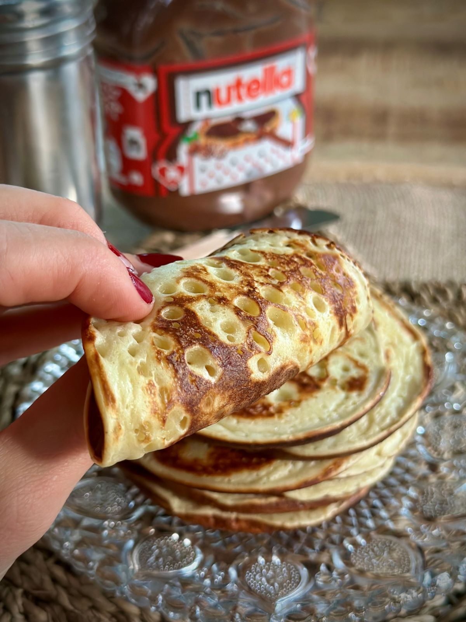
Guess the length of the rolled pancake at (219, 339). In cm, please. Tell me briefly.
At its longest, the rolled pancake at (219, 339) measures roughly 8.3 cm.

